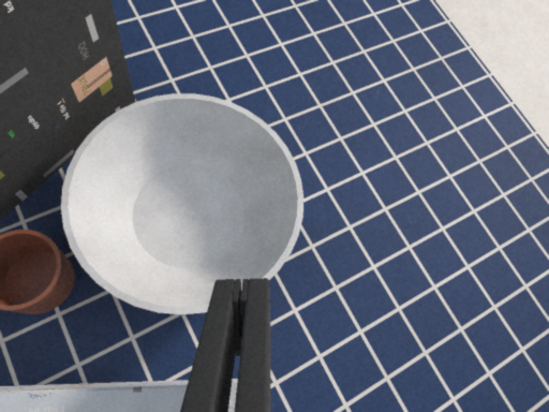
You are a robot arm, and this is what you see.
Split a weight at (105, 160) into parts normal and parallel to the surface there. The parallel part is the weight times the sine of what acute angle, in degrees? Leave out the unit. 58
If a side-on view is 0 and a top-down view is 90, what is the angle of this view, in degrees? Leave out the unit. 67
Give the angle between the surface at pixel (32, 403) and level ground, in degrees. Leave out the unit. 0
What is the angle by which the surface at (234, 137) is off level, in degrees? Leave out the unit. 55
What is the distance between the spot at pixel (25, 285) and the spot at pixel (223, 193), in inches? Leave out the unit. 4
